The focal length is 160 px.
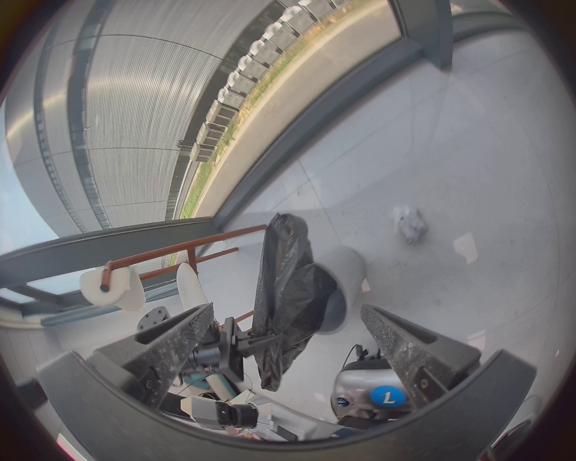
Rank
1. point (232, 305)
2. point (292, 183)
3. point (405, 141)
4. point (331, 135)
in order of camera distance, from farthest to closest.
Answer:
1. point (232, 305)
2. point (292, 183)
3. point (331, 135)
4. point (405, 141)

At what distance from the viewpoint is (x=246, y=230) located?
2.173 feet

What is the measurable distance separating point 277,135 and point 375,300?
0.735 m

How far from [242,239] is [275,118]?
2.201ft

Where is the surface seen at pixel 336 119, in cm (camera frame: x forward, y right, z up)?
(47.4, 18.0, 40.0)

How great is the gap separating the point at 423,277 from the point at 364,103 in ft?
1.926

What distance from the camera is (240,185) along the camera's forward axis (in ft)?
2.558

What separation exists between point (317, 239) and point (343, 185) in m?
0.223

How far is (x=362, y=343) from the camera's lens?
50.4 cm

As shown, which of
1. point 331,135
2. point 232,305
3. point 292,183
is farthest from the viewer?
point 232,305

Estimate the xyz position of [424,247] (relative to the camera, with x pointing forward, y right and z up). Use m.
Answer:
(0.357, 0.401, -0.049)

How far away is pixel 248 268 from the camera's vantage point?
913 mm

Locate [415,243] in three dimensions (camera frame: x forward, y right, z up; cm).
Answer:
(37.4, 37.9, -3.8)

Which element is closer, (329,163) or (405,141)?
(405,141)

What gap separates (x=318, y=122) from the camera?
47.9 cm

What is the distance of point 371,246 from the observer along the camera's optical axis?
0.463 meters

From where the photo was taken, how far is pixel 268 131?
0.555 m

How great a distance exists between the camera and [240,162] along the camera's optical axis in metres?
0.672

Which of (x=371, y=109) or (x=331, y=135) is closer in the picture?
(x=371, y=109)

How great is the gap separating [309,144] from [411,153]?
1.191 ft

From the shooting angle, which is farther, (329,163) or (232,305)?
(232,305)

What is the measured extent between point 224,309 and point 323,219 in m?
1.233

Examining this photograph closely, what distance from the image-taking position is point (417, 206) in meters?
0.360
